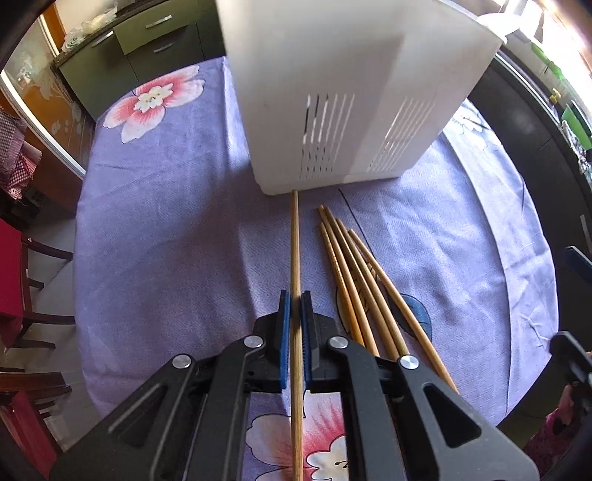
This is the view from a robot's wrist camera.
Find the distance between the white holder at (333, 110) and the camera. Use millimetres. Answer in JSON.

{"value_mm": 98}

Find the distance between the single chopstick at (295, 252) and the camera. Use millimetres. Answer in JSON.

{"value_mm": 139}

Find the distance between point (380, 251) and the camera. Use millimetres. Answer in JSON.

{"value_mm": 165}

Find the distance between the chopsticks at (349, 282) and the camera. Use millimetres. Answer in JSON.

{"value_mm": 154}

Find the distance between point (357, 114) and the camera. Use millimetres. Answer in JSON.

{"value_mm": 102}

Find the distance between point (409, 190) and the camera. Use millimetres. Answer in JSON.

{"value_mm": 184}

